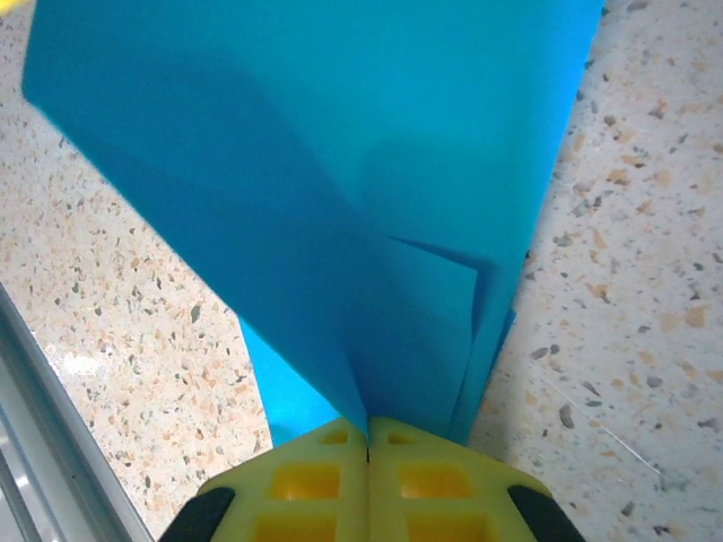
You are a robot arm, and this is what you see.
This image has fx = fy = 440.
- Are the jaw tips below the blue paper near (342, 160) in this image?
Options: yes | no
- yes
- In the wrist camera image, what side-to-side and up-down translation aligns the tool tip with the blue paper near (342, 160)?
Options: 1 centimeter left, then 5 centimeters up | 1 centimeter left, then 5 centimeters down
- 1 centimeter left, then 5 centimeters up
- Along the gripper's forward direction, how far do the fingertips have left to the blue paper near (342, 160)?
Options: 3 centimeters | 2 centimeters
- 3 centimeters
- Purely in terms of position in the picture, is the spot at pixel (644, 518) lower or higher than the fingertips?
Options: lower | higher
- lower
